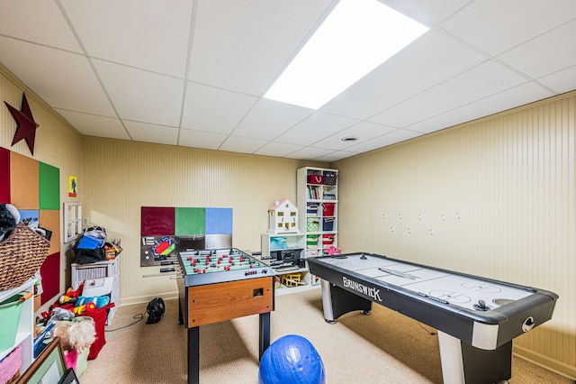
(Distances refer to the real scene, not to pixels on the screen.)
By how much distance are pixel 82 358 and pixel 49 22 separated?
2.39 m

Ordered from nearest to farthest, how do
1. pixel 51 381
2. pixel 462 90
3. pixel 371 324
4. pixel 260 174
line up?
pixel 51 381
pixel 462 90
pixel 371 324
pixel 260 174

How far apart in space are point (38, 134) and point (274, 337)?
116 inches

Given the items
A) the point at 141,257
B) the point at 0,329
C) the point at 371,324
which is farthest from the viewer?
the point at 141,257

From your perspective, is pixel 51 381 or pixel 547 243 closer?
pixel 51 381

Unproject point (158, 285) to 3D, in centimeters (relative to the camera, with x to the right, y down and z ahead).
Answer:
(-192, 139, 379)

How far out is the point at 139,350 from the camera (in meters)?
2.44

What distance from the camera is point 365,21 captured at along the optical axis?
4.35 ft

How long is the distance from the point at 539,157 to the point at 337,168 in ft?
10.0

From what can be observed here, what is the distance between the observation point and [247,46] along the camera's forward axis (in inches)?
59.6

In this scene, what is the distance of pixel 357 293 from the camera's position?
240cm

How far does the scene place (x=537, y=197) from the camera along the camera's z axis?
231cm

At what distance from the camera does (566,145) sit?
2148mm

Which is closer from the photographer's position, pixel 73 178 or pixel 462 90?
pixel 462 90

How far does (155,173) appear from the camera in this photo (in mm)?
3826

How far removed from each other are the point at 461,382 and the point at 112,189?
429cm

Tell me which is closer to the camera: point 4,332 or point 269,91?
point 4,332

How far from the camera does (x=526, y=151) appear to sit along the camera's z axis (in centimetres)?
238

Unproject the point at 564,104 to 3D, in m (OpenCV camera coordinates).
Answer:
(2.34, -0.74, 2.16)

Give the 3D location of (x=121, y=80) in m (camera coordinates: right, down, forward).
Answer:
(-1.25, -0.84, 1.92)

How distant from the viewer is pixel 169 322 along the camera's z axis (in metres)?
3.04

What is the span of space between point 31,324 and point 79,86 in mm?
1706

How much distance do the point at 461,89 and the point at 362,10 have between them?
50.7 inches
